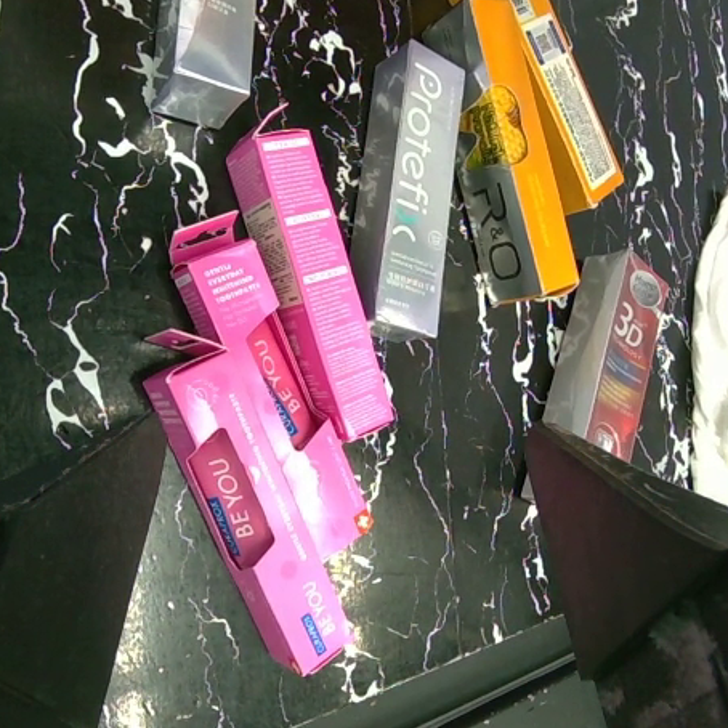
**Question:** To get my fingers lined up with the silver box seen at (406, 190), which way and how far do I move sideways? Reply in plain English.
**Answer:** Estimate: 1.1 inches right.

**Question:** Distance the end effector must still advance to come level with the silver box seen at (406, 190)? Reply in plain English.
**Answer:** The silver box seen at (406, 190): 8.5 inches.

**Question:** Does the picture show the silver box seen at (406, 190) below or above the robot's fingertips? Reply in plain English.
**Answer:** In the picture, the silver box seen at (406, 190) is above the robot's fingertips.

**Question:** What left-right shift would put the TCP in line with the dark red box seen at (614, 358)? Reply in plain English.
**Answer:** 7.2 inches right, more or less.

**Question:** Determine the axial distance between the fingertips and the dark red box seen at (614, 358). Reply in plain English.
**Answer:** Roughly 8.0 inches ahead of the tips.

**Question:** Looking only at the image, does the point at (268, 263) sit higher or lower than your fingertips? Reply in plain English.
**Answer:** The point at (268, 263) is higher in the image.

